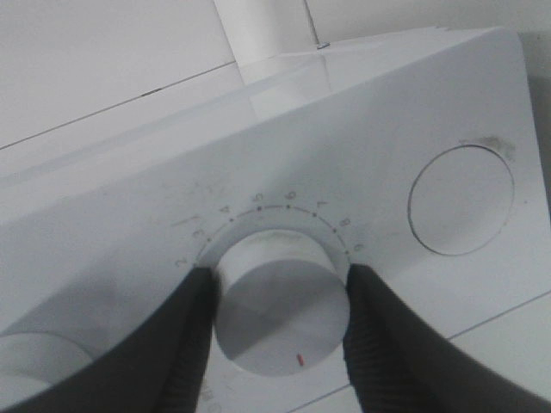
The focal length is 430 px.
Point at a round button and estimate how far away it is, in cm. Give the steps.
Location: (461, 200)
Endpoints: (419, 242), (502, 159)
Size in the image = √((502 - 419)² + (242 - 159)²) = 117 px
True size ≈ 3.5 cm
Distance = focal length · true size / size in the image = 430 · 3.5 / 117 = 12.9 cm
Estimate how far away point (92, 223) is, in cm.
11.4
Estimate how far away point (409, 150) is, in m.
0.125
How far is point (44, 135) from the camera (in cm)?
51.1
